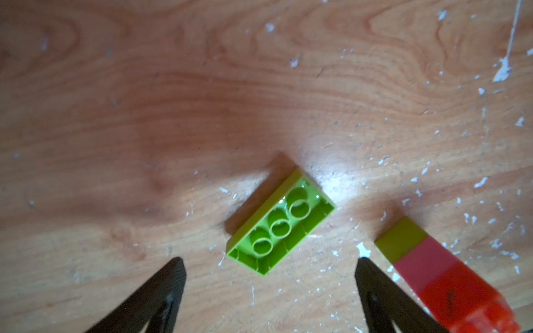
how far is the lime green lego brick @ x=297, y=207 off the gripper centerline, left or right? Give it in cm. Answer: right by 1.7 cm
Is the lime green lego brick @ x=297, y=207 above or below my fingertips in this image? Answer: above
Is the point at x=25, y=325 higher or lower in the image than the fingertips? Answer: lower
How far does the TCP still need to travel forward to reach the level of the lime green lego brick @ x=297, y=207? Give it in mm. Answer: approx. 27 mm
